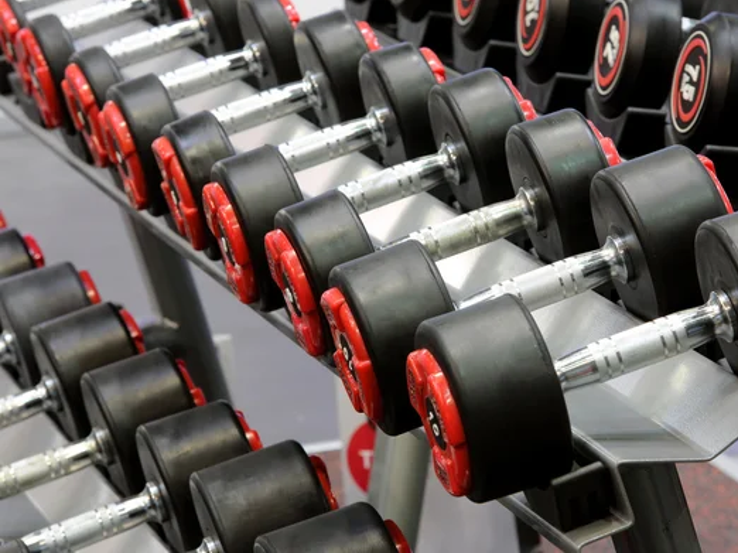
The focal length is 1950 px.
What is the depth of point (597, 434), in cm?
135.4
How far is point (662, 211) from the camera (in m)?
1.397
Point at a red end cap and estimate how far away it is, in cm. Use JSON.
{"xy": [440, 420], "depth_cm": 131.8}
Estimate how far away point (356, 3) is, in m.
2.209
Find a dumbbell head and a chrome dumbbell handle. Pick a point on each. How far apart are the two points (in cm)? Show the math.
Dumbbell head: at (135, 406), depth ≈ 167.5 cm
Chrome dumbbell handle: at (649, 344), depth ≈ 135.3 cm
Gap in the image plane ≈ 41.0 cm
Depth gap = 167.5 - 135.3 = 32.2 cm
Distance = √(gap in the image plane² + depth gap²) = √(41.0² + 32.2²) = 52.1 cm
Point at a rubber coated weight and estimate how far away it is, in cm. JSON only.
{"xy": [498, 399], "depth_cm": 129.3}
